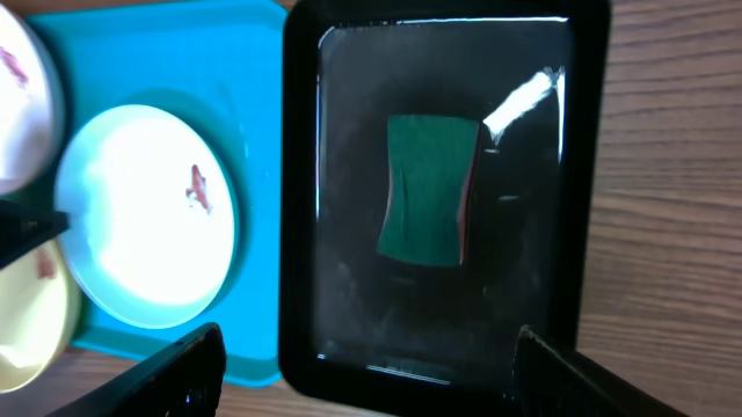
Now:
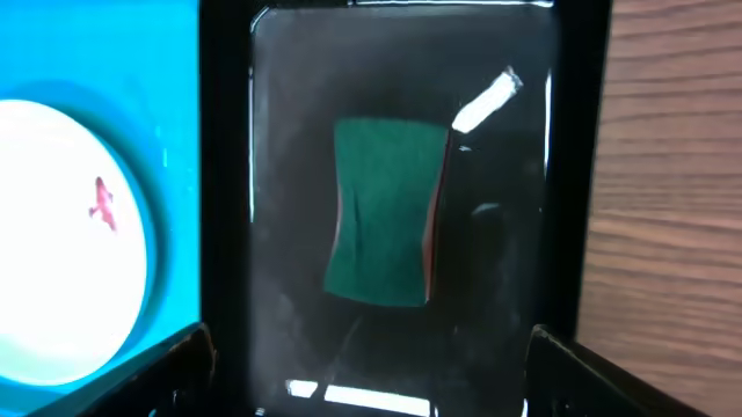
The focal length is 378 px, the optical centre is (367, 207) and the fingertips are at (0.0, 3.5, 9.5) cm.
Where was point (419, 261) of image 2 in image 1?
[454, 230]
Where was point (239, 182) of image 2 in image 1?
[309, 168]
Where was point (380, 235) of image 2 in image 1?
[424, 208]
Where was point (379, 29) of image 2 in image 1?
[424, 42]
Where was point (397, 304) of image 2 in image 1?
[437, 264]
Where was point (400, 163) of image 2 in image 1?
[440, 151]
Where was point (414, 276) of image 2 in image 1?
[451, 242]
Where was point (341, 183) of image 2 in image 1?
[392, 167]
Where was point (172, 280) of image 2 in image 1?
[251, 249]
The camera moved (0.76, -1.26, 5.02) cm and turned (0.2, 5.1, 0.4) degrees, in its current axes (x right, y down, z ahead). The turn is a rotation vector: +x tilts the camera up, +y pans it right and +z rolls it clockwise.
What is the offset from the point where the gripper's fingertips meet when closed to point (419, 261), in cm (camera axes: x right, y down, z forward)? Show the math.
Match in image 1: (454, 230)
Lens distortion: small
Corrected for the turn = (454, 230) rotated by (-0.2, -5.1, -0.4) degrees = (419, 230)
Parallax in y = 230 − 261 = -31 px
Pixels from centre = 230 − 207 = 23 px
Depth = (focal length × move down − pixels from centre × move ahead) / parallax = (378 × (-1.26) − 23 × 5.02) / (-31) = (-476.28 − 115.46) / (-31) = -591.74 / (-31) = 19.1 cm
Right of the camera = (x − centre x) × depth / focal length = (419 − 367) × 19.1 / 378 = 2.6 cm
Down from the camera = (y − centre y) × depth / focal length = (261 − 207) × 19.1 / 378 = 2.7 cm
From the fingertips = (right, down, depth) − fingertips = (2.6, 2.7, 19.1) − (0.0, 3.5, 9.5) = (2.6, -0.8, 9.6) cm
Between the fingers? no
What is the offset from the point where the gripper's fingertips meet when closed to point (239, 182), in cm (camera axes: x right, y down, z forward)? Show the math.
Match in image 1: (309, 168)
Lens distortion: small
Corrected for the turn = (309, 168) rotated by (-0.2, -5.1, -0.4) degrees = (274, 169)
Parallax in x = 274 − 239 = 35 px
Pixels from centre = 274 − 367 = -93 px
Depth = (focal length × move right − pixels from centre × move ahead) / parallax = (378 × 0.76 − (-93) × 5.02) / 35 = (287.28 − (-466.86)) / 35 = 754.14 / 35 = 21.5 cm
Right of the camera = (x − centre x) × depth / focal length = (239 − 367) × 21.5 / 378 = -7.3 cm
Down from the camera = (y − centre y) × depth / focal length = (182 − 207) × 21.5 / 378 = -1.4 cm
From the fingertips = (right, down, depth) − fingertips = (-7.3, -1.4, 21.5) − (0.0, 3.5, 9.5) = (-7.3, -4.9, 12.0) cm
Between the fingers? no
